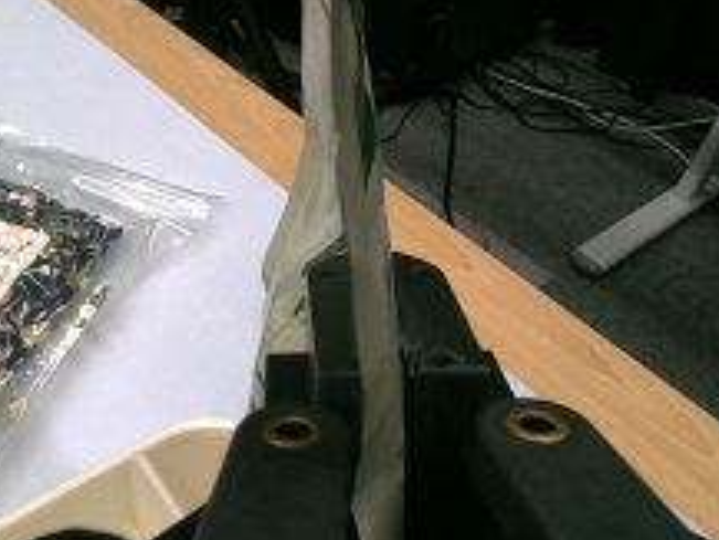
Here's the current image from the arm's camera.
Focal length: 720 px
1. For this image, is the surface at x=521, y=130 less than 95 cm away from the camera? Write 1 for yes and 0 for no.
0
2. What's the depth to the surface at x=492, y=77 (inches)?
About 75.7 in from the camera.
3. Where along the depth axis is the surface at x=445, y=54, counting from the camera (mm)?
1676 mm or so.
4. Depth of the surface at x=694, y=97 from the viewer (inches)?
About 76.7 in from the camera.
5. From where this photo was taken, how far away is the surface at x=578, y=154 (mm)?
About 1726 mm.
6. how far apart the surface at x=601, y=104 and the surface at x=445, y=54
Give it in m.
I'd say 0.493 m.
